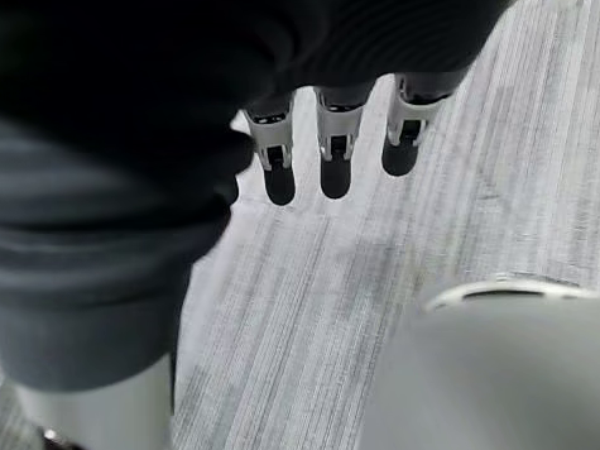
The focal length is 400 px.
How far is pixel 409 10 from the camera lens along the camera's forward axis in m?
0.083

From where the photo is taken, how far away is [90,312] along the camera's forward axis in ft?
0.209

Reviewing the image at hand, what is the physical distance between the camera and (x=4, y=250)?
0.060m

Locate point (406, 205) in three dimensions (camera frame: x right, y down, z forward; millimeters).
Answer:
(149, -26, 570)

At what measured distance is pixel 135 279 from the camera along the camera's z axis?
67 millimetres

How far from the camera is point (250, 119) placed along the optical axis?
0.149 m

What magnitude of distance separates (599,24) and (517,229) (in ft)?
1.211

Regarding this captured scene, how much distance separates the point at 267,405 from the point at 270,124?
0.445 metres

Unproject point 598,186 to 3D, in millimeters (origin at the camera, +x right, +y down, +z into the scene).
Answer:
(393, -50, 552)

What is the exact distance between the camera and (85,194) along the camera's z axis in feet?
0.194

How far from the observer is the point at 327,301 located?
53.8cm

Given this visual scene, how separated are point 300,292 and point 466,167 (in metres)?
0.294

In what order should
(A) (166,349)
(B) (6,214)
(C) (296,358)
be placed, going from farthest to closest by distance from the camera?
(C) (296,358)
(A) (166,349)
(B) (6,214)

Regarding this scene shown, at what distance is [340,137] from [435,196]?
0.414 meters

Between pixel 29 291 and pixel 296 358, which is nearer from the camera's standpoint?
pixel 29 291

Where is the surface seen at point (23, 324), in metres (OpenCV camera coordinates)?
(-0.047, 0.017, 0.064)

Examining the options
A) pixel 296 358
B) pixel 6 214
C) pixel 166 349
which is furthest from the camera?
pixel 296 358

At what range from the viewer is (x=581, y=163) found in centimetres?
56.5

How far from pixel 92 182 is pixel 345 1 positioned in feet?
0.183

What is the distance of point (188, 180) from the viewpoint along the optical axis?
68 millimetres

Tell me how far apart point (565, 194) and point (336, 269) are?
1.042 feet

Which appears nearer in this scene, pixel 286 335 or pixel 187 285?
pixel 187 285
